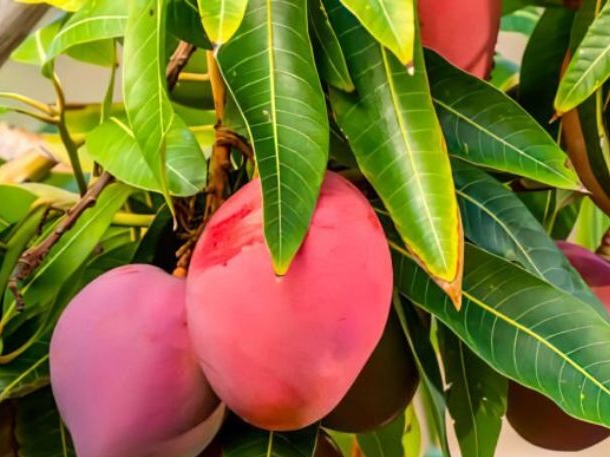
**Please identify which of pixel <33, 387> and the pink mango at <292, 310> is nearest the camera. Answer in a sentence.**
The pink mango at <292, 310> is closest.

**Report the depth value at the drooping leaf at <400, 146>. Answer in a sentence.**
That's 32.6 inches.

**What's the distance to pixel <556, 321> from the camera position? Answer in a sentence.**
The camera is 32.9 inches from pixel <556, 321>.

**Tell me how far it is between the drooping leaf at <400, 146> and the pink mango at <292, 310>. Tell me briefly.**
~3.6 inches

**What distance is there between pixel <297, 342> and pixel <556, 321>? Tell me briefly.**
Approximately 4.7 inches.

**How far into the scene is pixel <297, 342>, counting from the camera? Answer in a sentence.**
That's 31.2 inches.

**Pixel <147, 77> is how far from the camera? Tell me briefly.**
Roughly 32.6 inches.

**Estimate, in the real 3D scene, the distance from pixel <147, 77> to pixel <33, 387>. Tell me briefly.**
Just about 7.8 inches.

